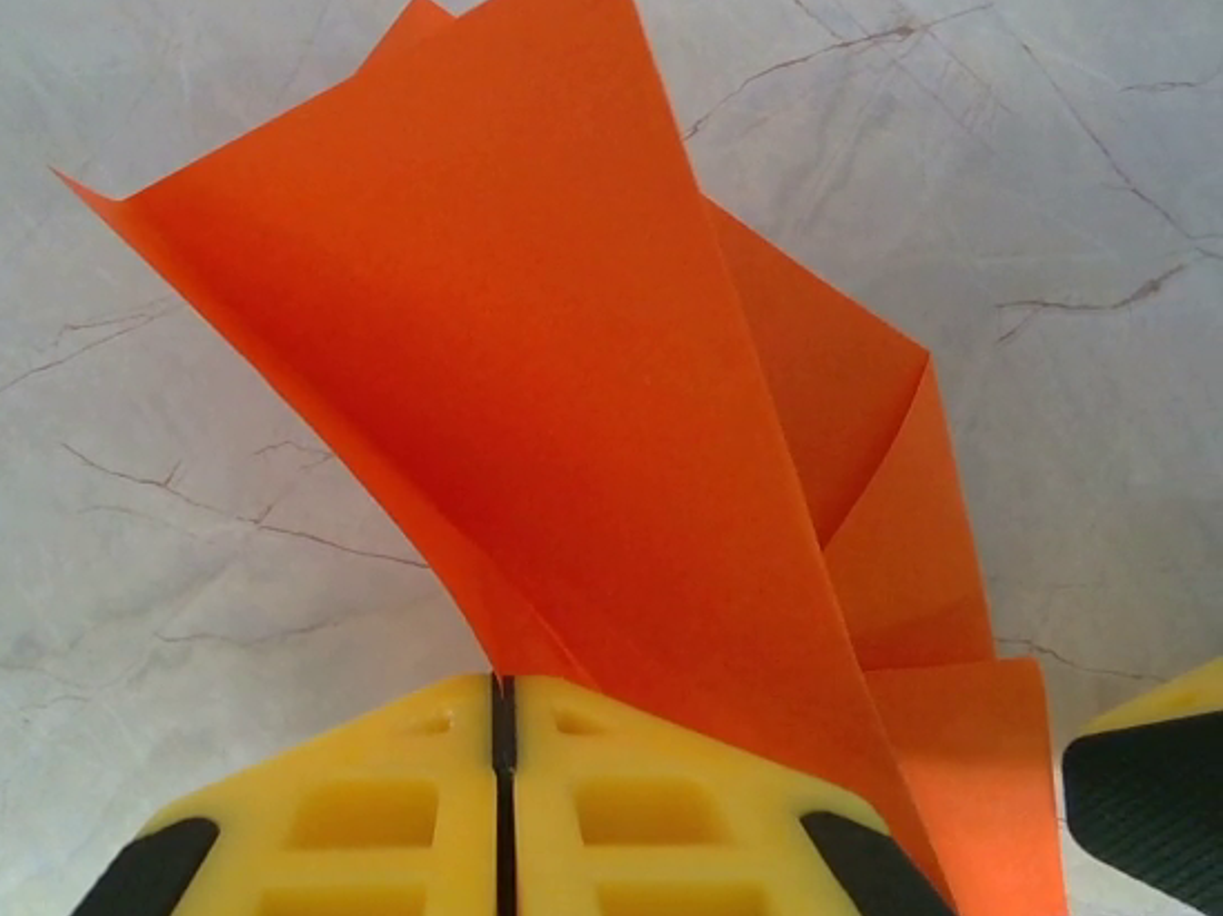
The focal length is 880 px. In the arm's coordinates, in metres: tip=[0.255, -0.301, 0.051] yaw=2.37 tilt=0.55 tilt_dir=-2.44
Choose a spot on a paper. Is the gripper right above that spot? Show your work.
Paper: pixel (667, 462)
Spot straight below the gripper: (490, 659)
Error right in the picture ≈ 0.024 m
Error up in the picture ≈ 0.028 m
Picture right, in the arm's axes = (cos(yaw), sin(yaw)) = (cos(2.37), sin(2.37)) = (-0.717, 0.697)
Picture up, in the arm's axes = (-sin(yaw), cos(yaw)) = (-0.697, -0.717)
Move = error right × picture right + error up × picture up = 0.024 × (-0.717, 0.697) + 0.028 × (-0.697, -0.717) = (-0.037, -0.003) m
Goal = tip + move = (0.255, -0.301) + (-0.037, -0.003) = (0.218, -0.304) m
Distance to move = √((-0.037)² + (-0.003)²) = 0.037 m
Lined up (within 0.02 m)? 0.037 ≥ 0.02, so no
